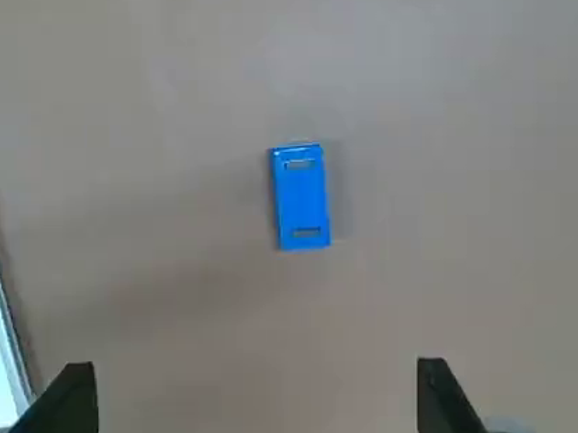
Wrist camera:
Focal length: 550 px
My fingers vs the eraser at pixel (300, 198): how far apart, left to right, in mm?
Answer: I'd say 16 mm to the right.
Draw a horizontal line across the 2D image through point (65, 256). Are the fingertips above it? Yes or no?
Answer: No.
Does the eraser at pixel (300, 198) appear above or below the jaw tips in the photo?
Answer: The eraser at pixel (300, 198) appears above the jaw tips in the photo.
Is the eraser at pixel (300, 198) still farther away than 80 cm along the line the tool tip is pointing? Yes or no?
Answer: no
